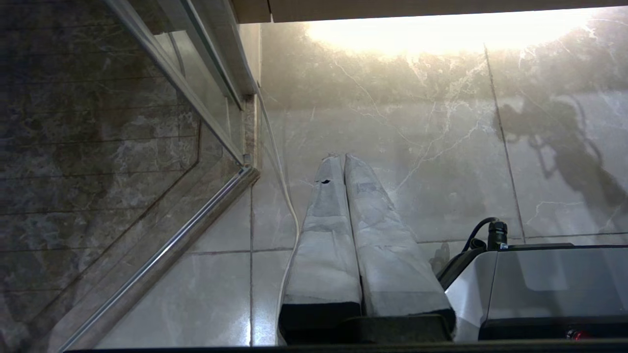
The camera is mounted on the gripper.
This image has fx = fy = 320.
Which lies at the greater depth: the surface at (237, 76) or the surface at (570, 288)? Format: JSON
Answer: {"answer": "surface at (237, 76)"}
Could you tell me how far apart the surface at (19, 75) and the surface at (32, 44) really are? I need it in mm. Format: JSON
Answer: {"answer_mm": 89}
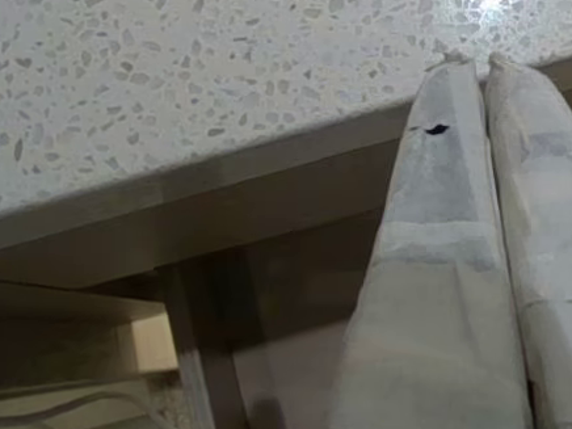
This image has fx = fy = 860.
Which lies at the greater depth: the surface at (285, 81) or the surface at (269, 349)? Format: JSON
Answer: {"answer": "surface at (269, 349)"}
Could you tell me how far apart the surface at (269, 349) and the surface at (256, 278) really are? I need it in mm. Format: JSON
Answer: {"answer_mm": 65}
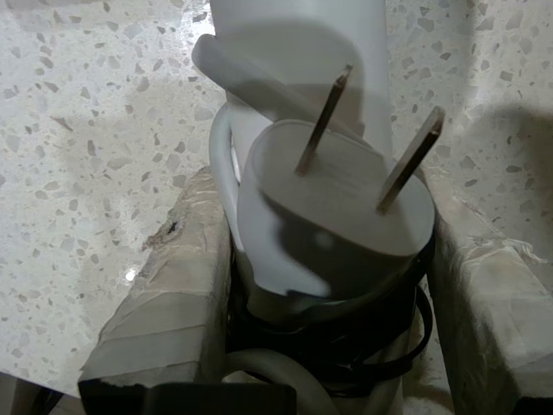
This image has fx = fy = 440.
Which lies at the greater depth: the surface at (432, 36) or the surface at (43, 307)? Format: JSON
Answer: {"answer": "surface at (43, 307)"}
Could you tell me how far apart the surface at (43, 307) and the surface at (432, 36) really are? I need it in mm. Format: JSON
Answer: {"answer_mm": 173}
